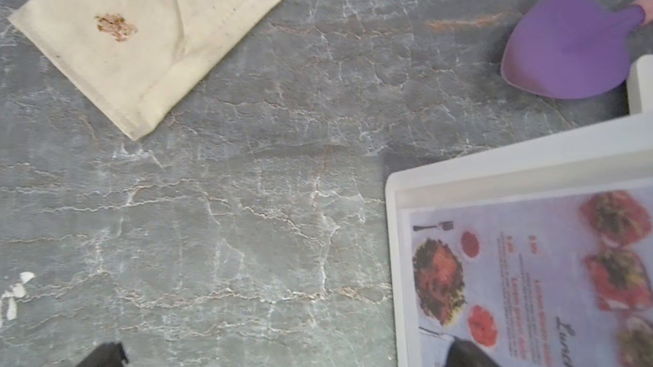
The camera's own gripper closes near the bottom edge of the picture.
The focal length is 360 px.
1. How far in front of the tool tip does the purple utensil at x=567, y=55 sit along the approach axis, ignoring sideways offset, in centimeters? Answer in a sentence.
The remaining forward travel before the fingers are even with the purple utensil at x=567, y=55 is 18 centimeters.
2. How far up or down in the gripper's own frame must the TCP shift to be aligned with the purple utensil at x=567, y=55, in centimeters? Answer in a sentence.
The up/down move of the end effector in its own frame that lines it up with the purple utensil at x=567, y=55 is 4 centimeters up.
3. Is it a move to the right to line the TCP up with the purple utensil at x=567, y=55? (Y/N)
Y
